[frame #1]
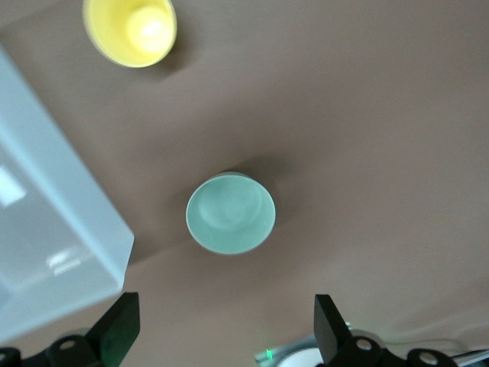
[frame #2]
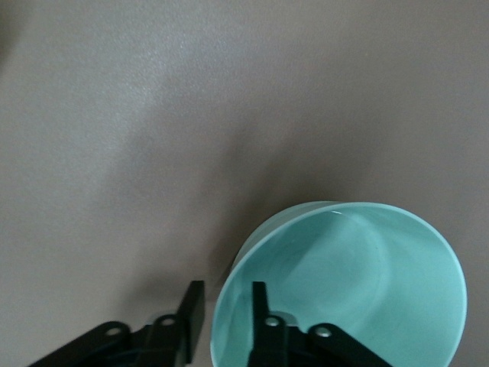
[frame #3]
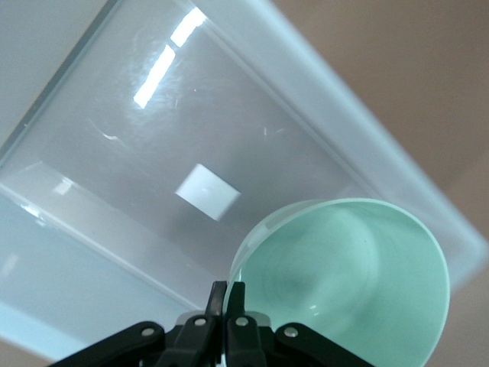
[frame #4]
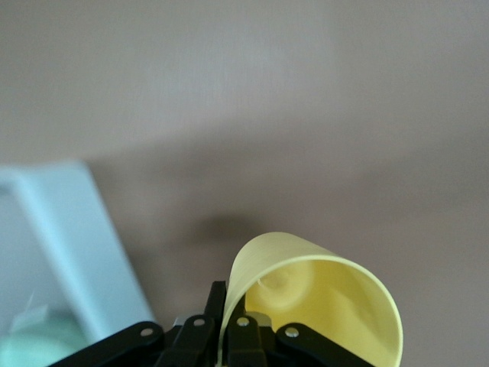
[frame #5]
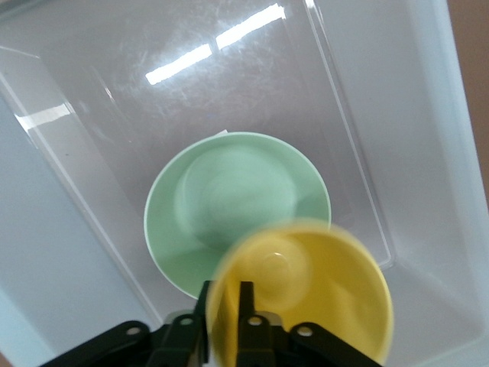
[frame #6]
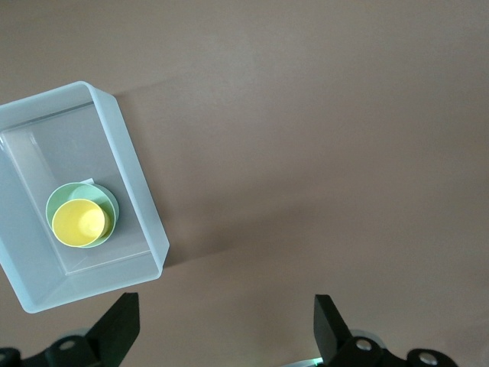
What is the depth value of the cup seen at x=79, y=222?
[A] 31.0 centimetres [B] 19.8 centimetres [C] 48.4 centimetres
C
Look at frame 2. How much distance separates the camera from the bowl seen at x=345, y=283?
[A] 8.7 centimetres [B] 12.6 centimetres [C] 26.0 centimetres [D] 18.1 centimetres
D
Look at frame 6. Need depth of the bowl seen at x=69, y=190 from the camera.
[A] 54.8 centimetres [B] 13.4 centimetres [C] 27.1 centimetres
A
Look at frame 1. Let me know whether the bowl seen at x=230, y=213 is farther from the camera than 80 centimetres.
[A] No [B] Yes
A
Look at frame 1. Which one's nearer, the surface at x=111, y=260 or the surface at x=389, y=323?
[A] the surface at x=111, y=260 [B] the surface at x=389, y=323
A
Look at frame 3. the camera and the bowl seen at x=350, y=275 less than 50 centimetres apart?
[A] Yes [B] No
A
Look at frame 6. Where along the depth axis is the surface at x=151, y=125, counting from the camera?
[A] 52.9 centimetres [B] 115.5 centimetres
A
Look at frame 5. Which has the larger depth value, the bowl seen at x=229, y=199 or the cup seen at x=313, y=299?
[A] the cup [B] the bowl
B
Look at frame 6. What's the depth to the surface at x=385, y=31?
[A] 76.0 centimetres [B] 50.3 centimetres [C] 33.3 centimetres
B
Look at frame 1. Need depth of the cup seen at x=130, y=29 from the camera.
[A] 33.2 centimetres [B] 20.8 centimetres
A
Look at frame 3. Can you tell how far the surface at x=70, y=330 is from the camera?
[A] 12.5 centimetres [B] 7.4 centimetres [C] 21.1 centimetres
C
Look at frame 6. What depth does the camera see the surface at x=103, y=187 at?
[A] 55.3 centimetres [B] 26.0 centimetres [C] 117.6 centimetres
A
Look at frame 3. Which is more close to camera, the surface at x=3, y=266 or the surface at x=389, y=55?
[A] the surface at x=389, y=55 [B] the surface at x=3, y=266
B
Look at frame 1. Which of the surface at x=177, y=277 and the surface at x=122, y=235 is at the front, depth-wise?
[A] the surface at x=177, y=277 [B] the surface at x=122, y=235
B
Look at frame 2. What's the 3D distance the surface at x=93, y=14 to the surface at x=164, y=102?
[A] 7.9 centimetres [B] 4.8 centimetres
B
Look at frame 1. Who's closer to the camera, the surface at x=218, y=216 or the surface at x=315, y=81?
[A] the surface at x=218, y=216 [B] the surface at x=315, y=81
B
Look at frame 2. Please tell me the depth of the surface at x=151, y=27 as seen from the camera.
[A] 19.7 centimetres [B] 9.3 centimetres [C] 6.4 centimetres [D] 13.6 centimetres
D
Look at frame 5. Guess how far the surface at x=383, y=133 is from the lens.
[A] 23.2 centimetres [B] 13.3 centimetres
A
